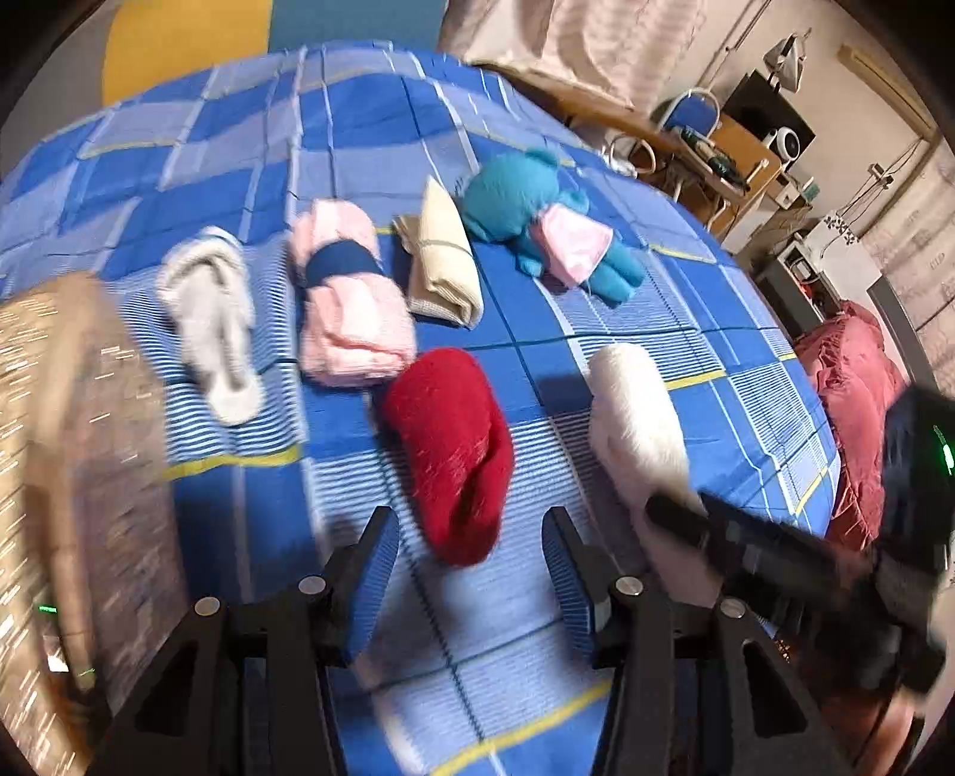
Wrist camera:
the fuzzy red sock roll_width: 0.046 meters
est. length of the fuzzy red sock roll: 0.089 meters
range the fuzzy red sock roll seen at (454, 442) to the blue checked bed sheet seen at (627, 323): 0.194 meters
more distant of the fuzzy red sock roll / the blue checked bed sheet: The blue checked bed sheet
